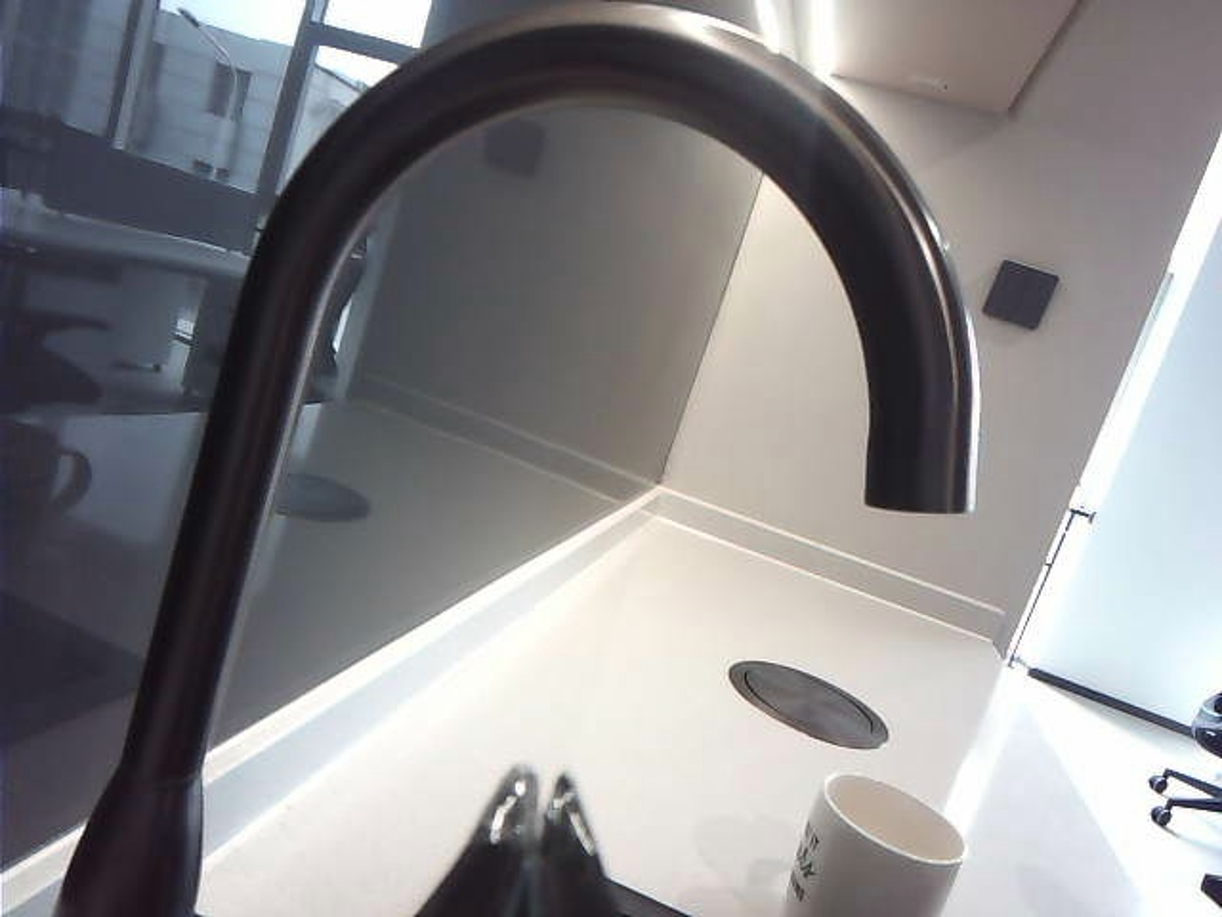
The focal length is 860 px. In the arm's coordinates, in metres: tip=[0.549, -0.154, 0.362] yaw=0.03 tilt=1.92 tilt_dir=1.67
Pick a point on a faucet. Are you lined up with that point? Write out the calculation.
Faucet: at (676, 65)
Going straight down, the gripper lands: below the image
Gap right in the image ≈ -0.005 m
Gap up in the image ≈ 0.124 m
Image right, in the arm's axes = (cos(yaw), sin(yaw)) = (cos(0.03), sin(0.03)) = (1.000, 0.030)
Image up, in the arm's axes = (-sin(yaw), cos(yaw)) = (-0.030, 1.000)
Move = gap right × image right + gap up × image up = -0.005 × (1.000, 0.030) + 0.124 × (-0.030, 1.000) = (-0.009, 0.124) m
Goal = tip + move = (0.549, -0.154) + (-0.009, 0.124) = (0.540, -0.030) m
Length of the move = √((-0.009)² + 0.124²) = 0.124 m
Lined up (within 0.02 m)? 0.124 ≥ 0.02, so no
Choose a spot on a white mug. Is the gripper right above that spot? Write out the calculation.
White mug: at (881, 854)
Going straight down, the gripper lands: below the image
Gap right in the image ≈ 0.195 m
Gap up in the image ≈ 0.352 m
Image right, in the arm's axes = (cos(yaw), sin(yaw)) = (cos(0.03), sin(0.03)) = (1.000, 0.030)
Image up, in the arm's axes = (-sin(yaw), cos(yaw)) = (-0.030, 1.000)
Move = gap right × image right + gap up × image up = 0.195 × (1.000, 0.030) + 0.352 × (-0.030, 1.000) = (0.184, 0.358) m
Goal = tip + move = (0.549, -0.154) + (0.184, 0.358) = (0.733, 0.204) m
Length of the move = √(0.184² + 0.358²) = 0.403 m
Lined up (within 0.02 m)? 0.403 ≥ 0.02, so no
